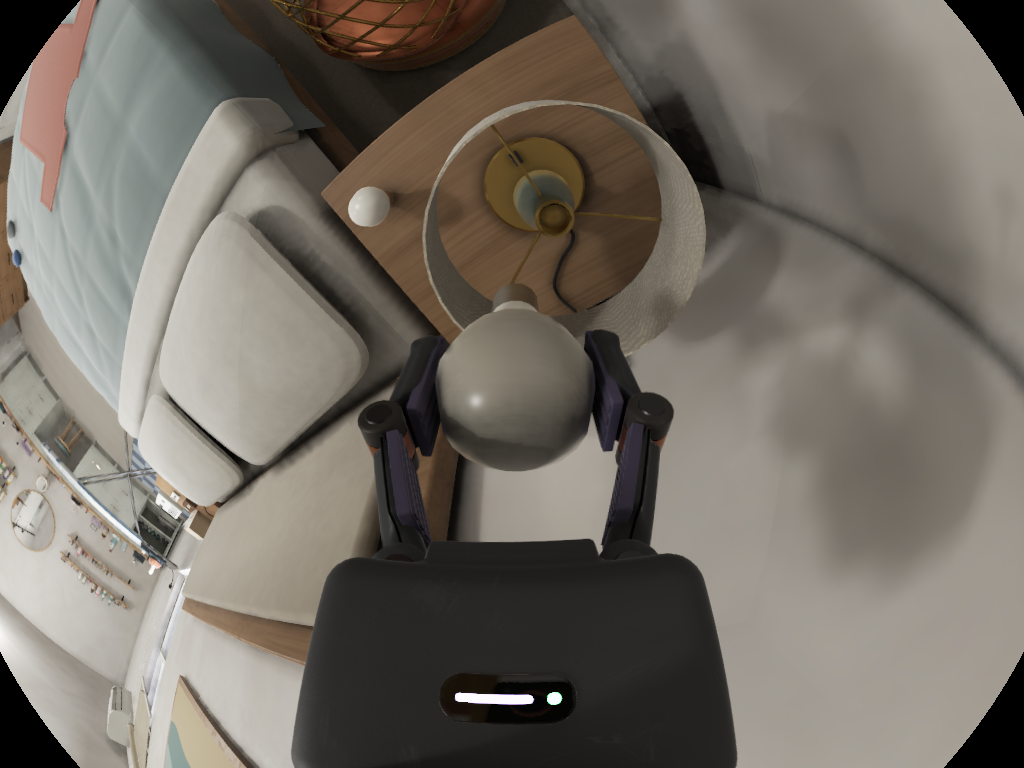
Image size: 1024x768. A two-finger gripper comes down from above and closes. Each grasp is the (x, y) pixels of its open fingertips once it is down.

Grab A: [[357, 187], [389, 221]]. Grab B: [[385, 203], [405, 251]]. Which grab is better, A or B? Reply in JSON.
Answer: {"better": "A", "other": "finger_hits_object"}

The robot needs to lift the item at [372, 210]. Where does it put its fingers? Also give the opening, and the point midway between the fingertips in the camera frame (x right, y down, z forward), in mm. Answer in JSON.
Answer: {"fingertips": [[362, 181], [383, 229]], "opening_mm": 78, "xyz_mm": [-195, -250, 417]}

